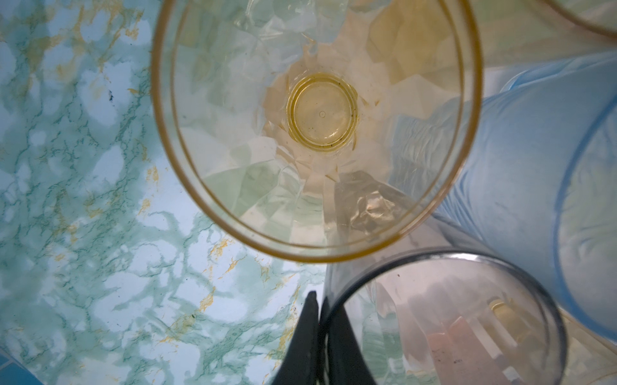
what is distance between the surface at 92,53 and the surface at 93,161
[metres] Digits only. 0.090
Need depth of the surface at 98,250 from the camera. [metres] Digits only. 0.229
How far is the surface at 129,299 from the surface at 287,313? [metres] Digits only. 0.180
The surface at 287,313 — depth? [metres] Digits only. 0.244
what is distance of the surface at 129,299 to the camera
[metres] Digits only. 0.244
